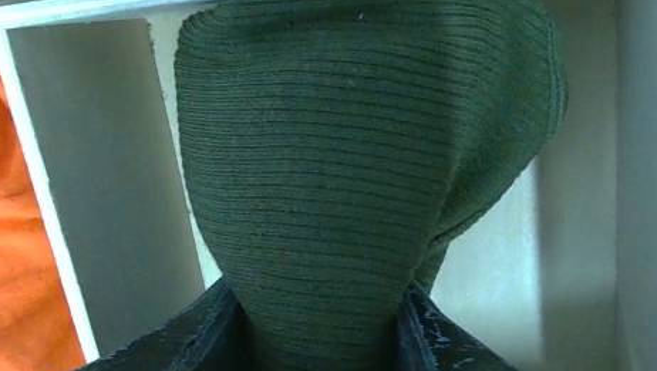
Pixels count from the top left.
Is it the spot at (x=501, y=135) or the spot at (x=583, y=73) that's closer to the camera? Use a full sentence. -> Comparing the spot at (x=501, y=135) and the spot at (x=583, y=73), the smaller distance from the camera belongs to the spot at (x=501, y=135).
Based on this photo, what's the distance between the spot at (x=347, y=127) and the spot at (x=576, y=310)? Roughly is fine. Use a full sentence. -> The segment joining the spot at (x=347, y=127) and the spot at (x=576, y=310) has a length of 0.08 metres.
i need the depth for the spot at (x=401, y=131)
Roughly is fine. Use a full sentence. -> The depth of the spot at (x=401, y=131) is 0.10 metres.
Which is farther from the spot the photo was taken from, the spot at (x=576, y=310) or the spot at (x=228, y=33)? Use a full sentence. -> Of the pair the spot at (x=576, y=310) and the spot at (x=228, y=33), the one farther out is the spot at (x=576, y=310).
Looking at this photo, what's the depth of the spot at (x=535, y=287)? Roughly is fine. Use a full sentence. -> The scene depth at the spot at (x=535, y=287) is 0.15 metres.
From where this photo was taken, how far away is the spot at (x=347, y=127)? Roughly is fine. Use a full sentence. -> Relative to the camera, the spot at (x=347, y=127) sits at a depth of 0.10 metres.
